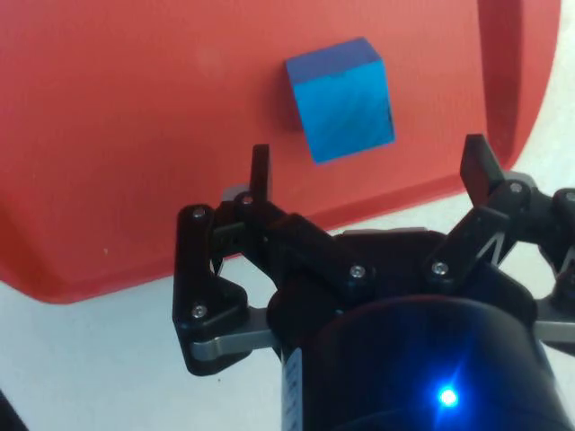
[INFO] the block seen at (341, 100) depth (from camera): 295 millimeters
[INFO] point (277, 373) depth: 482 millimeters
[INFO] camera-nearest of point (108, 356) and point (350, 271): point (350, 271)
